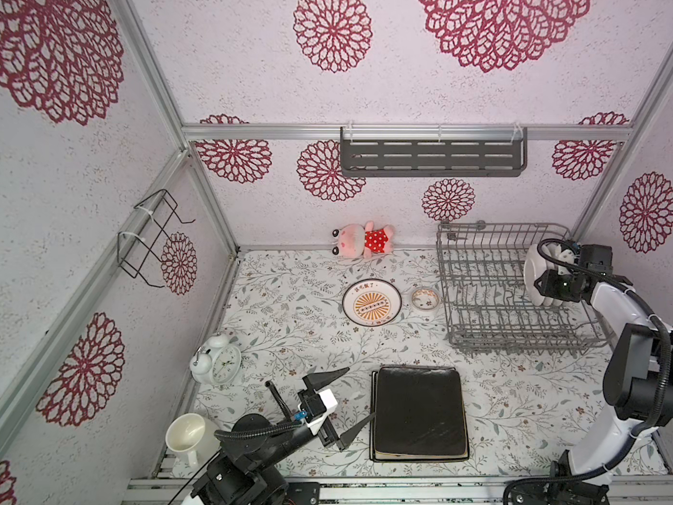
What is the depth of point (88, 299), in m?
0.631
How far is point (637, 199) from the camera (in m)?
0.973
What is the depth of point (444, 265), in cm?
117.7
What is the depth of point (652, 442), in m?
0.835
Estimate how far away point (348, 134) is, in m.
0.943
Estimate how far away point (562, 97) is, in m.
0.900
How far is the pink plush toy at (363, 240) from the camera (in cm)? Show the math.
Actual size ≈ 19.7 cm
Edge pixels: (333, 240), (393, 240)
Size in the image = 393 - 333 = 60 px
Focal length ≈ 360 px
Depth = focal length * actual size / size in the image = 360 * 19.7 / 60 = 118.2 cm
